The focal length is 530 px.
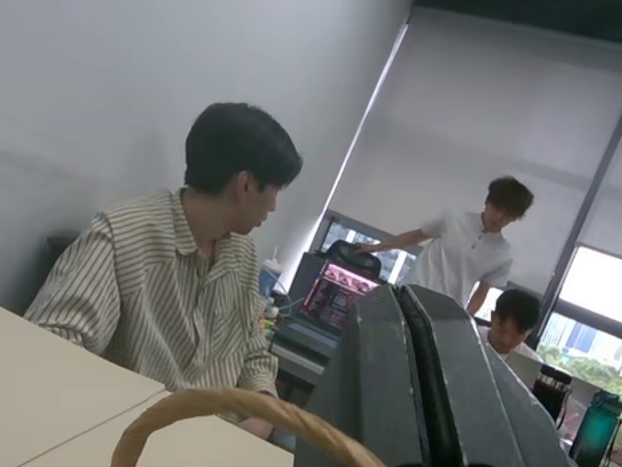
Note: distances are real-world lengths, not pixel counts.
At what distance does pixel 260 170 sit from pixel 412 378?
0.944m

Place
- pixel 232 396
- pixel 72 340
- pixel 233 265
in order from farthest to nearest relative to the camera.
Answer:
pixel 233 265 → pixel 72 340 → pixel 232 396

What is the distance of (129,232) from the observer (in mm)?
914

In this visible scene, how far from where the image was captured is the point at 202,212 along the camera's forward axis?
1015mm

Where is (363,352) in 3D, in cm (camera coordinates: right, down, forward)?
(0.7, 1.6, 7.0)

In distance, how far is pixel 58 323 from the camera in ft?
2.608

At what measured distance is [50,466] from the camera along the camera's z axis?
1.449ft

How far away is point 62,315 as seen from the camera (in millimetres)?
799

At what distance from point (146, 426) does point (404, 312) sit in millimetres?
43

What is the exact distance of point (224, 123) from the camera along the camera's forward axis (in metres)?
0.978

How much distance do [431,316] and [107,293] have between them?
862 mm

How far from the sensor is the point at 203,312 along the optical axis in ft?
3.386

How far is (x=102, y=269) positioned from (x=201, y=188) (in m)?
0.246

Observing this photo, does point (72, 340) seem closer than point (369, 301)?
No

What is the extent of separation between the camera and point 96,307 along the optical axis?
2.745ft

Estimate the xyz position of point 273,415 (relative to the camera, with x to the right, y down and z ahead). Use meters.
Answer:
(-0.005, 0.022, 0.064)

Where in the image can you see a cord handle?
(221,407)

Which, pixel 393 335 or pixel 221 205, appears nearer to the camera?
pixel 393 335
